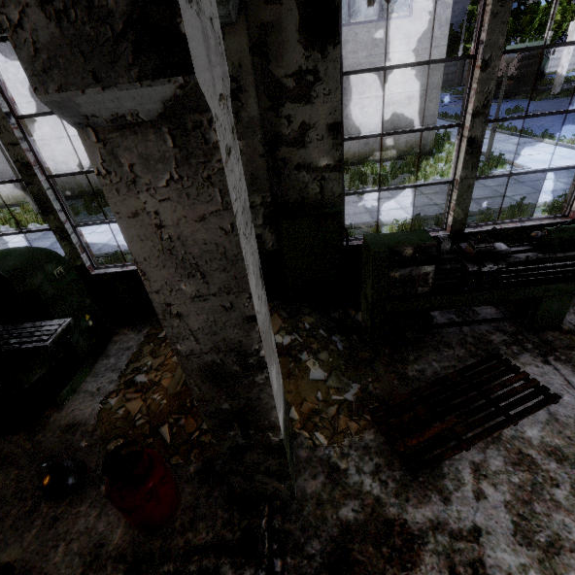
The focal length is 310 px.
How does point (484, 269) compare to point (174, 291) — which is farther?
point (484, 269)

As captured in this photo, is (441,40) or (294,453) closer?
(294,453)

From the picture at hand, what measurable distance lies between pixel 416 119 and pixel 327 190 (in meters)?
11.2

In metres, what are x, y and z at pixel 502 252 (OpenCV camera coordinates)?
(2.68, -0.44, 3.85)

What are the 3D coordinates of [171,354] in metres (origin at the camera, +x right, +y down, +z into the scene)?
(-1.78, 1.02, 4.77)

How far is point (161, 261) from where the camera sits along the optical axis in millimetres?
1560

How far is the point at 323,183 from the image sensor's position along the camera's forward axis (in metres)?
4.58

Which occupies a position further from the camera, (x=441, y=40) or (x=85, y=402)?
(x=441, y=40)

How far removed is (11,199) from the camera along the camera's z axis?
14.6m

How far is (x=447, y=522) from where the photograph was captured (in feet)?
8.92

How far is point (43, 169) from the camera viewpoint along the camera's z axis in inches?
178

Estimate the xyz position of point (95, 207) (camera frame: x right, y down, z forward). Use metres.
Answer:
(-7.48, -3.12, 12.18)

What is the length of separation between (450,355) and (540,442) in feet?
4.28

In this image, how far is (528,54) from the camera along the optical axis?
2595 cm

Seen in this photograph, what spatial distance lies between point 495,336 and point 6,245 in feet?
45.5

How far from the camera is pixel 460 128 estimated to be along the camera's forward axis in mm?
4337

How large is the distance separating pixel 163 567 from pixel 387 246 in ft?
12.7

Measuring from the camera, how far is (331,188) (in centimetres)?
463

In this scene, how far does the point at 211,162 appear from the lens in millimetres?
1308

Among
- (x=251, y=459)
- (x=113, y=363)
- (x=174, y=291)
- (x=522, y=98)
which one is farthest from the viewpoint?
(x=522, y=98)

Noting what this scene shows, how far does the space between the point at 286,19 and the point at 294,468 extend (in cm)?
494

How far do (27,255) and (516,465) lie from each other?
6092mm

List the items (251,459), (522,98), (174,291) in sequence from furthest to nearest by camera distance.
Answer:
(522,98) > (251,459) > (174,291)
